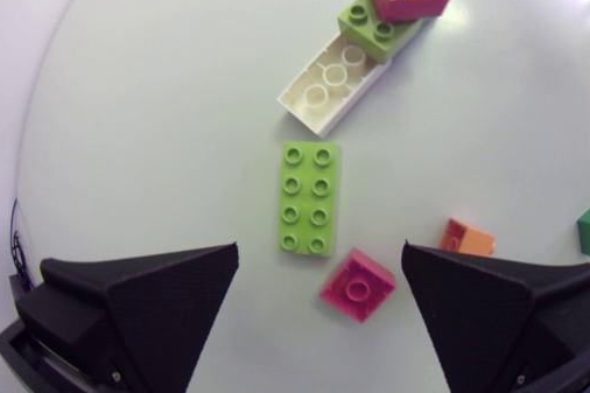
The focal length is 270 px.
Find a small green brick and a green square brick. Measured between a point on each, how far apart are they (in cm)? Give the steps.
Small green brick: at (310, 160), depth ≈ 14.3 cm
Green square brick: at (378, 36), depth ≈ 10.9 cm
Difference in the image plane ≈ 6.5 cm
Depth difference = 14.3 − 10.9 = 3.4 cm
Distance = √(difference in the image plane² + depth difference²) = √(6.5² + 3.4²) = 7.3 cm
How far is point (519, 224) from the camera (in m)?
0.14
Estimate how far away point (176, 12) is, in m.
0.18
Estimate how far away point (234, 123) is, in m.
0.17
